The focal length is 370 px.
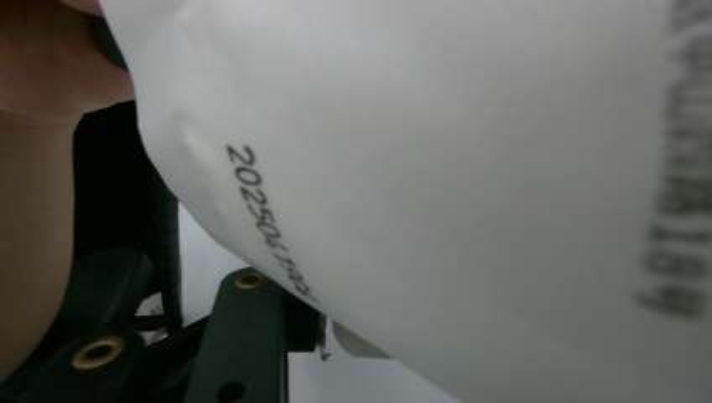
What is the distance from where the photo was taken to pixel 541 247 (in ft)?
0.15

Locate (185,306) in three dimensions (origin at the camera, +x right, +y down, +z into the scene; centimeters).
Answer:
(-12.5, 7.8, 26.7)

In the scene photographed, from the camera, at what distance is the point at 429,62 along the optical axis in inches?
1.71

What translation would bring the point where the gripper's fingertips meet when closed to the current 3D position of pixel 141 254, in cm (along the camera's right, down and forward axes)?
(-18.0, 3.6, 17.8)

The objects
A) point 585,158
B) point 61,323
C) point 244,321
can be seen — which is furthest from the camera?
point 61,323

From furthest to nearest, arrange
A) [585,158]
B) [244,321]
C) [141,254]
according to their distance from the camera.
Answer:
[141,254]
[244,321]
[585,158]

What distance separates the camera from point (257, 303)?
3.37 inches

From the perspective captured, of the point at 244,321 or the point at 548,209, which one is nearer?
the point at 548,209

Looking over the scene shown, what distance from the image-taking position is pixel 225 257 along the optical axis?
283 millimetres

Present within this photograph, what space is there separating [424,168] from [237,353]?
0.170 feet

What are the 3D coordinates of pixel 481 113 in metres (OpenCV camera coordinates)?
(0.015, -0.010, 0.043)

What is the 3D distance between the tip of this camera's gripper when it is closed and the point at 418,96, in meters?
0.07

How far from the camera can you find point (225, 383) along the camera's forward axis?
6.3 cm

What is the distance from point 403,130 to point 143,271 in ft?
0.98

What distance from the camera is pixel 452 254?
51 millimetres

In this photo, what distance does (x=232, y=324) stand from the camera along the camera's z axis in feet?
0.26

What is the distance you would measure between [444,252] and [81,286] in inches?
12.16

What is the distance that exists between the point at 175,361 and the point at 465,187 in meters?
0.07

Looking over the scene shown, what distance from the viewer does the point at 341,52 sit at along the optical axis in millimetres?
47

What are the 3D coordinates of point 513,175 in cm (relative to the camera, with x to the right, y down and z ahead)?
(1.9, -0.3, 4.3)

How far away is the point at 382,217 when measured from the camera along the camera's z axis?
0.05m

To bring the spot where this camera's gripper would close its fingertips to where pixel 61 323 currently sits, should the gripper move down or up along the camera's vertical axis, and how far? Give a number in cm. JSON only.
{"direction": "down", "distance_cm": 7.6}

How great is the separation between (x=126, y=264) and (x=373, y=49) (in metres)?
0.30

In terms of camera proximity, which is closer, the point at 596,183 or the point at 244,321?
the point at 596,183

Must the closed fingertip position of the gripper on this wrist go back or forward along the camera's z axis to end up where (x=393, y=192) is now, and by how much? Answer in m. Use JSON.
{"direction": "back", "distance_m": 0.062}

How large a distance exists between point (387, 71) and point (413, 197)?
0.66 inches

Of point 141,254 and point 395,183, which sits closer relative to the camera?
point 395,183
